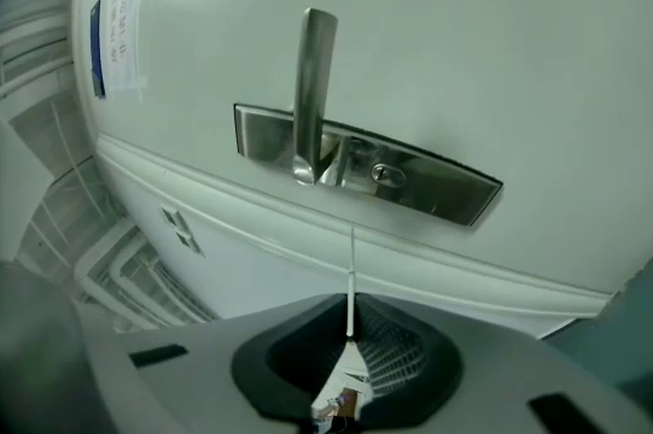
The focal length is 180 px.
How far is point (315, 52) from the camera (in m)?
0.09
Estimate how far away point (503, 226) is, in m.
0.21
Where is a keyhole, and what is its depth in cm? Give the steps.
Pixel: (382, 174)
Opposite edges: (372, 171), (404, 181)
Span in the image = √((404 − 372)² + (181 − 171)²) = 34 px
True span ≈ 3.8 cm
Distance = focal length × true span ÷ span in the image = 180 × 3.8 ÷ 34 = 20.1 cm
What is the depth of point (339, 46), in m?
0.14
